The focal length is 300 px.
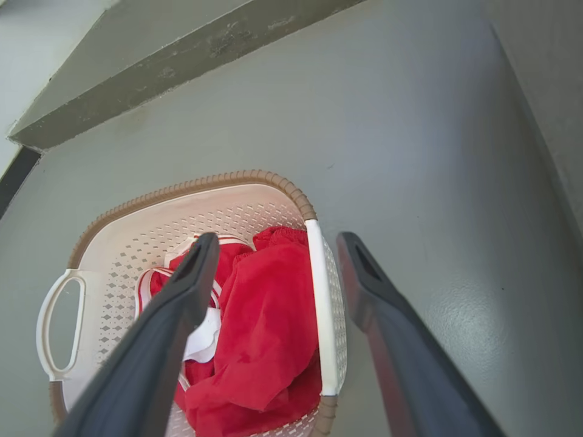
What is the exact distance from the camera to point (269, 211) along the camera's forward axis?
306mm

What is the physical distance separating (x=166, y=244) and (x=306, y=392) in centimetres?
22.9

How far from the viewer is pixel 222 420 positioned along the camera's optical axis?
26.3 centimetres

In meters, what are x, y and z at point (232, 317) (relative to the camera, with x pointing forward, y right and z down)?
(0.285, -0.058, 0.097)

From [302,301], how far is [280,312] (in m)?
0.025

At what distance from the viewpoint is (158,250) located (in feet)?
1.187

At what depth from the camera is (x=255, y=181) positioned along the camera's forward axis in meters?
0.262

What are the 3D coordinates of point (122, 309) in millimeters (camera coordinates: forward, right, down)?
(345, -206, 112)

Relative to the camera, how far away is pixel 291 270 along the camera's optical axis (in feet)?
0.976

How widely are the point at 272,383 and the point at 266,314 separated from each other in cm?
5.7

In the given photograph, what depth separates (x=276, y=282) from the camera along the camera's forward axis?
11.51 inches

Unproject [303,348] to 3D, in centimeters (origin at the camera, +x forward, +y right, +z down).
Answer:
(27.3, 1.1, 11.9)

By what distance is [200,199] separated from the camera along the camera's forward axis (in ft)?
0.954

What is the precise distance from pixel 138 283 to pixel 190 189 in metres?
0.169

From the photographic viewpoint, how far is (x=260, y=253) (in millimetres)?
302

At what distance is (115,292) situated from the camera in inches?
13.28
